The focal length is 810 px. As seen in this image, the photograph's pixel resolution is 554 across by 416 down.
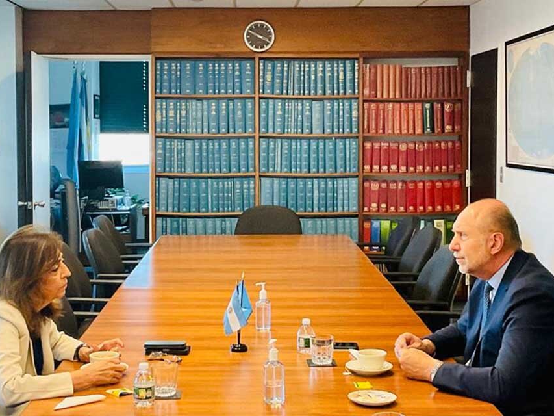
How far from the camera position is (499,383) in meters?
2.27

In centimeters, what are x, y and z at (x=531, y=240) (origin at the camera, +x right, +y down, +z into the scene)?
(179, 23, 570)

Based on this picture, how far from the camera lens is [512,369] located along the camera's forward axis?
229 centimetres

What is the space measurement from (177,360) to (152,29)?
4.78m

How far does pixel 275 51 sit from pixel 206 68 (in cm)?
62

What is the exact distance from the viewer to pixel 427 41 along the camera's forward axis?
6.91 meters

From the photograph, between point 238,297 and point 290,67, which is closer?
point 238,297

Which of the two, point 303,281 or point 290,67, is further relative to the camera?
point 290,67

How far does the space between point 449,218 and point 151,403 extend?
546 centimetres

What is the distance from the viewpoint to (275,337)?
9.57ft

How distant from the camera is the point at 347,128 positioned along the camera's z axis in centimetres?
704

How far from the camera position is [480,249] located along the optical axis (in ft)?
8.52

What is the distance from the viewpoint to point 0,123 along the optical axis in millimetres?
6987

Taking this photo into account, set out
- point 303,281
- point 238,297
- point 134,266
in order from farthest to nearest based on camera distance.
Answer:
point 134,266 → point 303,281 → point 238,297

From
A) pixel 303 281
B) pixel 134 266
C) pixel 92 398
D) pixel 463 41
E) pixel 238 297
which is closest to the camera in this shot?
pixel 92 398

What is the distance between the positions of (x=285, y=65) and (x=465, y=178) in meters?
1.85

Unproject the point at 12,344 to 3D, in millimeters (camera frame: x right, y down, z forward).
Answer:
(-799, 413, 2455)

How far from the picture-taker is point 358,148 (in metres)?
7.07

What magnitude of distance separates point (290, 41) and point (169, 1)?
1.06 meters

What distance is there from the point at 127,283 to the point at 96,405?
1778 millimetres

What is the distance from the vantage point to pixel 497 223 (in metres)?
2.61

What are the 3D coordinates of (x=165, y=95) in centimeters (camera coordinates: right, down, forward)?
(-96, -97, 701)

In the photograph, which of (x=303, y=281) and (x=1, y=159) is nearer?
(x=303, y=281)
